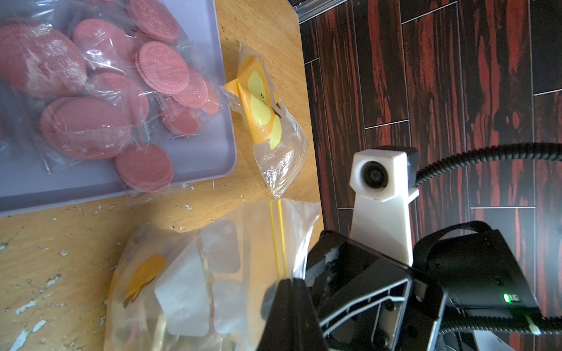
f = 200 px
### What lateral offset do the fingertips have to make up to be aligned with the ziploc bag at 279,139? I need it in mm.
Left: 12 mm

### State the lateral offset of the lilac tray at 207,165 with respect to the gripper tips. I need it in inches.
Left: 4.2 in

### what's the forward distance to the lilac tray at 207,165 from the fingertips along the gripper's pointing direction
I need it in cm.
17.8 cm

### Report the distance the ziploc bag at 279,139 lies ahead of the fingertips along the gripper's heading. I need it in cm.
23.8 cm

